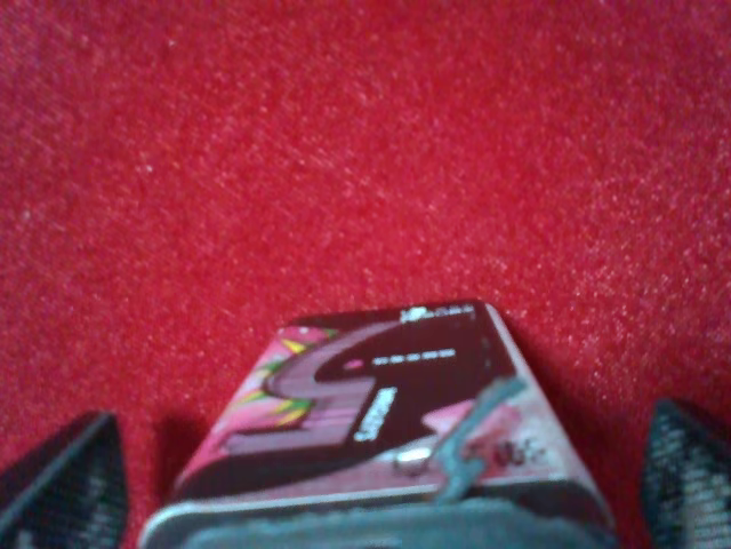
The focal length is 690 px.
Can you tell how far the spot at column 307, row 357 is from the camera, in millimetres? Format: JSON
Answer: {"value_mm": 111}
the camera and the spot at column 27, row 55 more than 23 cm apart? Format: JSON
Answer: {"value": false}
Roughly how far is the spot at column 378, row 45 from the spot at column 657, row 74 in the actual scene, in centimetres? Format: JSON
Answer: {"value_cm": 4.7}
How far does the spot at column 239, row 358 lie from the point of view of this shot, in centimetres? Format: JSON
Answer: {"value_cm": 13.2}
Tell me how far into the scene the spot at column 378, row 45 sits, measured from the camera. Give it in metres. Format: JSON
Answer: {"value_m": 0.120}
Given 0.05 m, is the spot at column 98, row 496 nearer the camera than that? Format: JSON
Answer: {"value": false}
